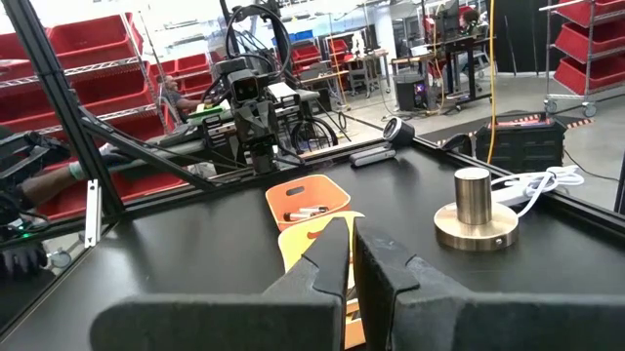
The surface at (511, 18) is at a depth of 4.24m.
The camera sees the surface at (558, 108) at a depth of 3.42m.
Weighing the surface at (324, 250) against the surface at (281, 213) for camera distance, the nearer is the surface at (324, 250).
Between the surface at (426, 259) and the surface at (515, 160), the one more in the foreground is the surface at (426, 259).
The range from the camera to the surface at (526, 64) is 4.30m.
